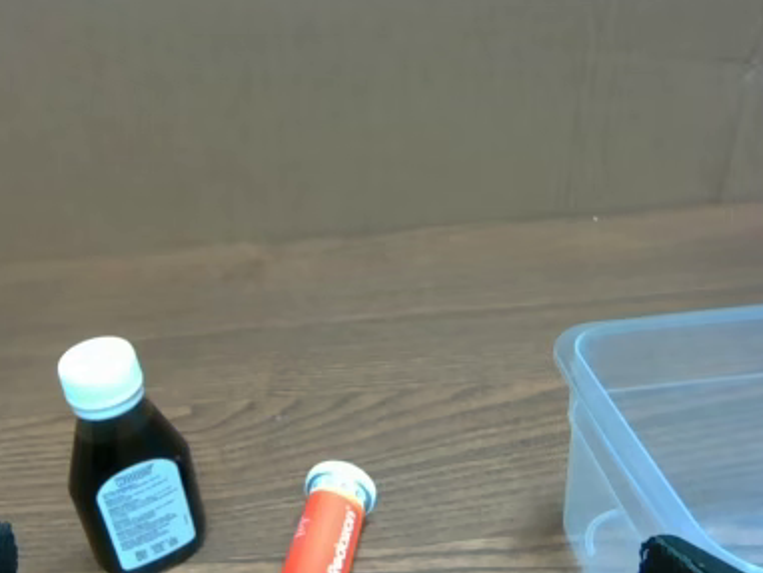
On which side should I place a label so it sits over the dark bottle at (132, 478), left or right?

left

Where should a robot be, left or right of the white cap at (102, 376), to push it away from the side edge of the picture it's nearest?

left

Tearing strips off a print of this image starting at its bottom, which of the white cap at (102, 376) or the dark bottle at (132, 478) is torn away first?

the dark bottle

